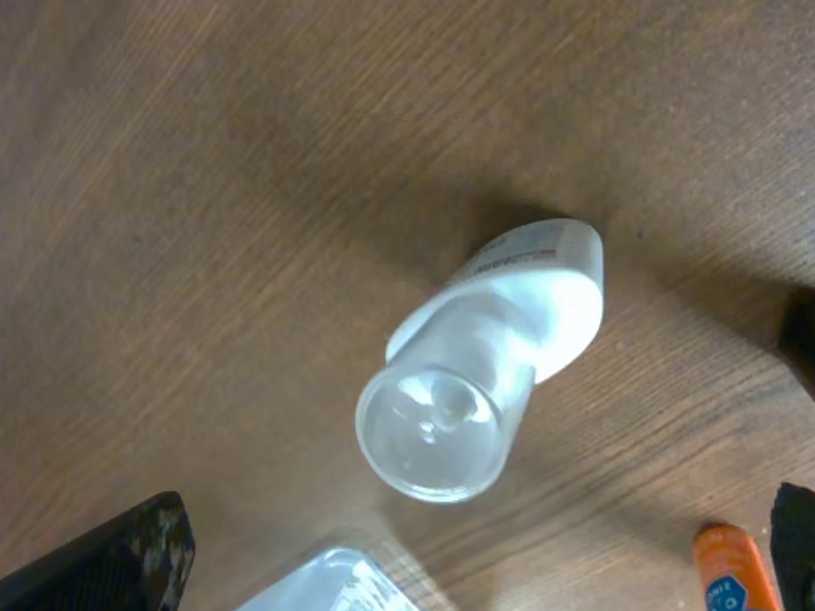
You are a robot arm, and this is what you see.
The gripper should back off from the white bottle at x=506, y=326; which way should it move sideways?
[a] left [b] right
a
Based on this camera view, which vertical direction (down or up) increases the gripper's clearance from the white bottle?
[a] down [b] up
a
